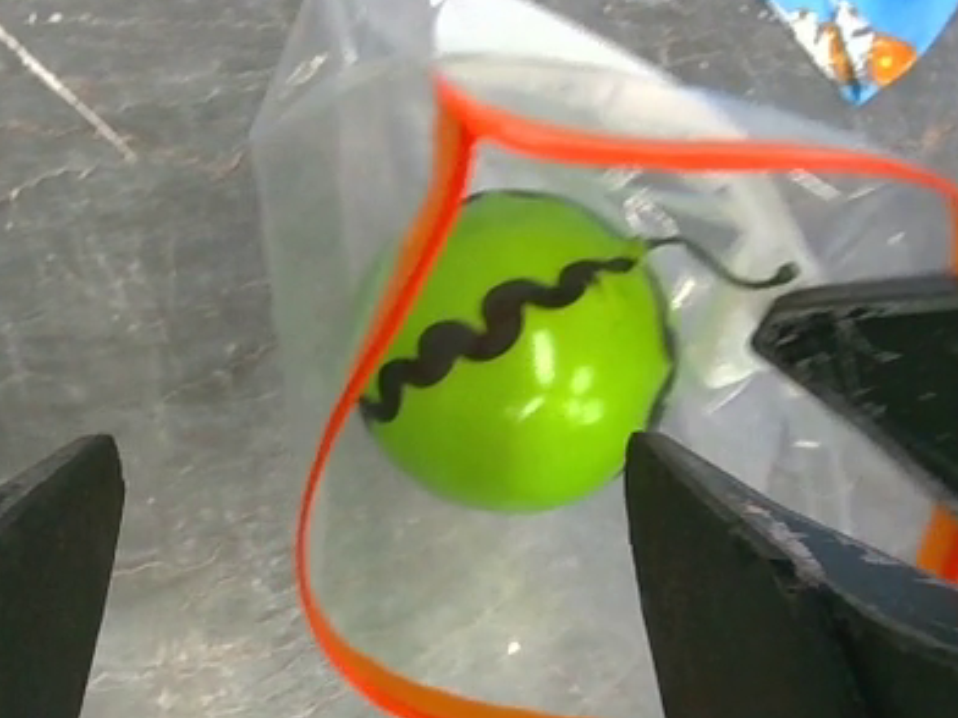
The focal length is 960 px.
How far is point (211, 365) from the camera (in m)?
0.31
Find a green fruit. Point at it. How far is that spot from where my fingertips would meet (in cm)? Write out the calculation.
Where the fingertips would meet: at (368, 456), depth ≈ 14.9 cm
Green fruit: at (529, 360), depth ≈ 20.4 cm
Forward = object depth − fingertip depth = 20.4 − 14.9 = 5.5 cm
Right of the fingertips ≈ 3.3 cm
Down from the fingertips ≈ -1.3 cm
Straight-line distance = √(forward² + right² + down²) = √(5.5² + 3.3² + (-1.3)²) = 6.5 cm
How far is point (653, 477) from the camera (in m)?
0.13
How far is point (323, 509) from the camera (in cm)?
32.0
